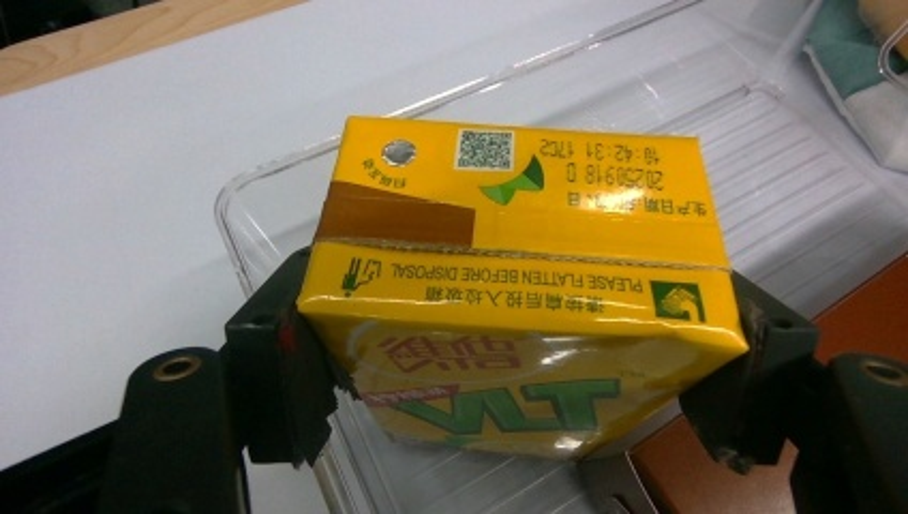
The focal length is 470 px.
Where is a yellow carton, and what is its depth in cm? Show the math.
Pixel: (519, 307)
Opposite edges: (306, 277), (736, 304)
Apparent size = √((736 - 306)² + (304 - 277)²) = 431 px
Real size ≈ 6.6 cm
Distance from the camera = focal length × real size / apparent size = 470 × 6.6 / 431 = 7.2 cm
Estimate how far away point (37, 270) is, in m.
0.204
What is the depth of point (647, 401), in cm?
8.9
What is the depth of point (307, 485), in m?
0.166
